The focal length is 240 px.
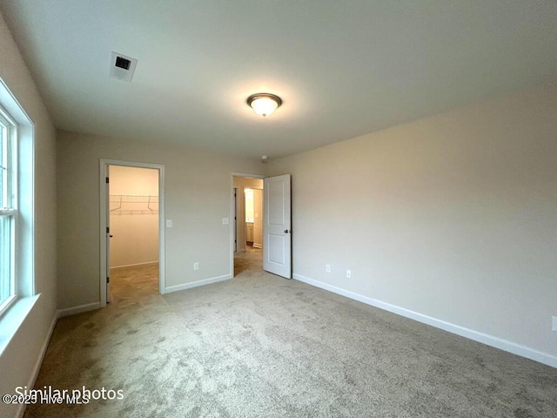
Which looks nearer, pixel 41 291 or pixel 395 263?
pixel 41 291

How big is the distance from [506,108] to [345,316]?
2711 mm

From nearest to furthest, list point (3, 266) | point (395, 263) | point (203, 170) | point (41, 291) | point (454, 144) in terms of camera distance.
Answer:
point (3, 266)
point (41, 291)
point (454, 144)
point (395, 263)
point (203, 170)

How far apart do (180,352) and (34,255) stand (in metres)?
1.45

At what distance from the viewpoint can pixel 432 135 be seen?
2.68 m

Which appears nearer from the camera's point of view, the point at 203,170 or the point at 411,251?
the point at 411,251

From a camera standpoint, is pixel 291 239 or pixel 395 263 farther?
pixel 291 239

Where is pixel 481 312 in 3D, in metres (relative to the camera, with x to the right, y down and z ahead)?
(2.03, 1.03, 2.36)

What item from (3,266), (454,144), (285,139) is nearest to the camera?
(3,266)

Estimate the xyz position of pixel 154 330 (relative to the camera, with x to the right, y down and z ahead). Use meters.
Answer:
(-1.36, 1.33, 2.59)

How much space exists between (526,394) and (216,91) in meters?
3.34

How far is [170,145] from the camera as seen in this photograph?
12.6 feet

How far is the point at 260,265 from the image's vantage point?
5719mm

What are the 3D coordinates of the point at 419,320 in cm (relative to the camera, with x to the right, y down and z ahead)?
(167, 132, 280)

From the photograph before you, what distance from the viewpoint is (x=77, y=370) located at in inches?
76.7

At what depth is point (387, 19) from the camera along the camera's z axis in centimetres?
131

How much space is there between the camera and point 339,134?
131 inches

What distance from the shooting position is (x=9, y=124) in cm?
173

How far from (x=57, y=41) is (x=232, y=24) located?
3.67ft

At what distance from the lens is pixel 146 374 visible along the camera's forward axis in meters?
1.89

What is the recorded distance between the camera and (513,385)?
178 cm

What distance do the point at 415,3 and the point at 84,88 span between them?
2.50m

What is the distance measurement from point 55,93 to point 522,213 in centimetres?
434
